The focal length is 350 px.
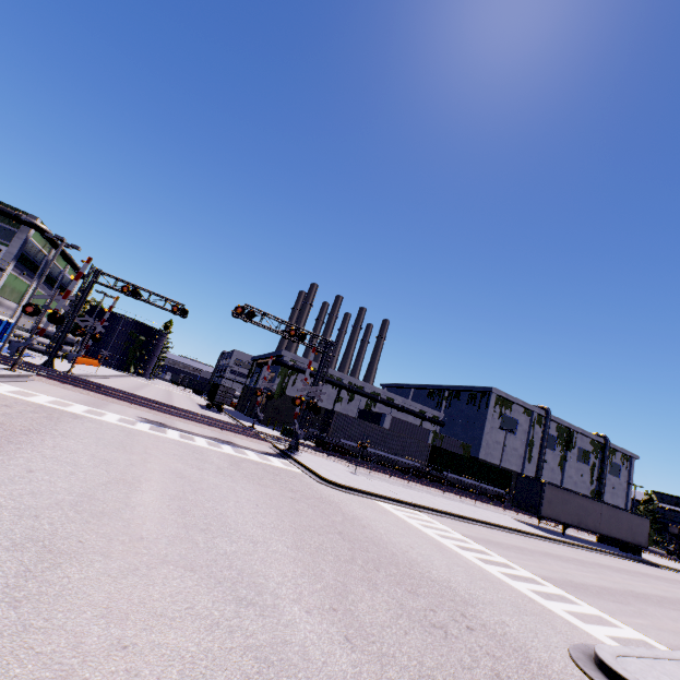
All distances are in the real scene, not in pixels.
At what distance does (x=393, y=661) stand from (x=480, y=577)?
21.9ft

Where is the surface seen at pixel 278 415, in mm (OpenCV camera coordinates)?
(-8641, 10891, 49588)

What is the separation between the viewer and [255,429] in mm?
34873

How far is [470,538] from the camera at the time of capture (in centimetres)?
1544

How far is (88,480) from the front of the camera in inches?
300

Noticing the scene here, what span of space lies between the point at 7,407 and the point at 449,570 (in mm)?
14946

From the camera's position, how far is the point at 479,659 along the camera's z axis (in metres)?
5.47

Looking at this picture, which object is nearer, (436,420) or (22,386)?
(22,386)

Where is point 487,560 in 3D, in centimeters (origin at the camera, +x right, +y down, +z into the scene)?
(523, 787, 1235)

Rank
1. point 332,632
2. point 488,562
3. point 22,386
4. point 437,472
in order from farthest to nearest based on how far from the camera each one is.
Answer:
point 437,472
point 22,386
point 488,562
point 332,632

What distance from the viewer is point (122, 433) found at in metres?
13.6

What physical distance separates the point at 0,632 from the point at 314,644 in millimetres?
3338

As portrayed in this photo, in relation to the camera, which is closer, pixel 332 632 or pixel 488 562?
pixel 332 632

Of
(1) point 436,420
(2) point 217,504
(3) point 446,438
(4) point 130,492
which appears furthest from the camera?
(1) point 436,420

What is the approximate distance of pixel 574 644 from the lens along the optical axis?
7130mm

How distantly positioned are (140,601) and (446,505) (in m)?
22.0

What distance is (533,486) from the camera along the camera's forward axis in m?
29.2

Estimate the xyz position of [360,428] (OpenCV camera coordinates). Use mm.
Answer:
(2112, 9031, 35098)

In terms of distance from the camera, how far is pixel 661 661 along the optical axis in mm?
7172

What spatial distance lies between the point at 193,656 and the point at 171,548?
2.50 meters

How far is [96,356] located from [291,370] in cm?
5564

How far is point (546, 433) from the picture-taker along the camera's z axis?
5598 cm

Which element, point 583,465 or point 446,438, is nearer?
point 446,438
